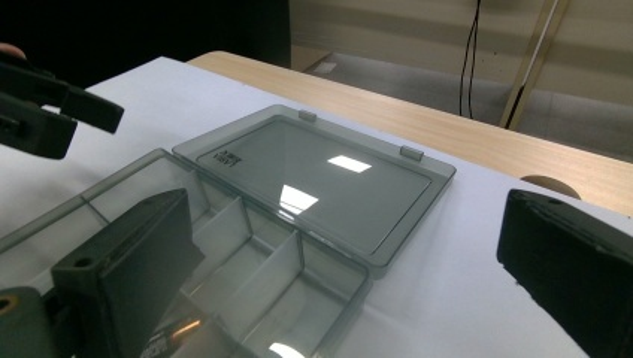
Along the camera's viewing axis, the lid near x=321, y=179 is 27.5cm out.
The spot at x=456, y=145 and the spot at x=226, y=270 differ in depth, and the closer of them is the spot at x=226, y=270.
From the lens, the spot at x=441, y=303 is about 19.2cm away.
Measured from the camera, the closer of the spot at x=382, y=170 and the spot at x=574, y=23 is the spot at x=382, y=170.
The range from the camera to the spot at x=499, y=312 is 18.6cm.
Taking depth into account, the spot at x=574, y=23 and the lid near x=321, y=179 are 125.4cm apart.
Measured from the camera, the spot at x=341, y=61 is 198.8cm away.
